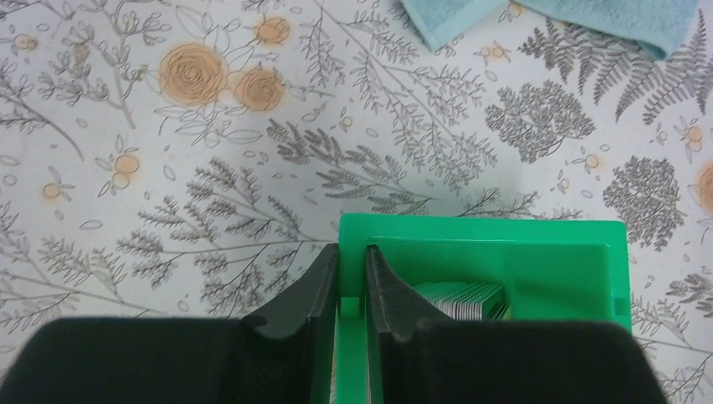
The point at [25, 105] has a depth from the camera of 205 mm.
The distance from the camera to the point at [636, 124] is 244 mm.
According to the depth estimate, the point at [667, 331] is 231 mm from the camera.
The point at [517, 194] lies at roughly 230 mm from the camera.
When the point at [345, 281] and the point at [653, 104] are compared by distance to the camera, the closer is the point at [345, 281].
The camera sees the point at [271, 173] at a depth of 215 mm.
